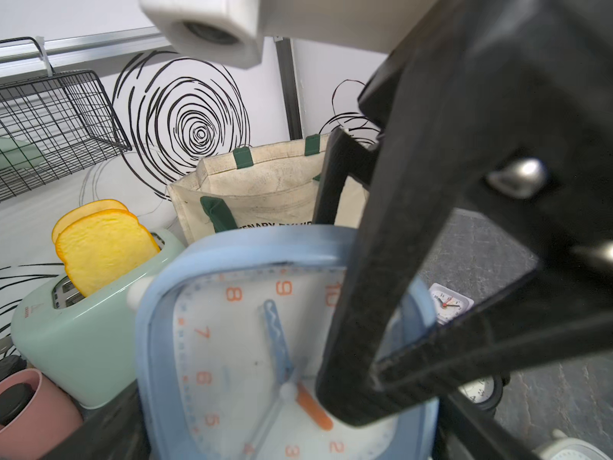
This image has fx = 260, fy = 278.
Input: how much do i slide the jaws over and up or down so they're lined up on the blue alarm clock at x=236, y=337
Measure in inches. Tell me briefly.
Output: Move the gripper 0.7 inches left and 1.0 inches up.
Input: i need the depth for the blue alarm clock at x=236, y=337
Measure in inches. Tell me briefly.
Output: It's 3.2 inches away.
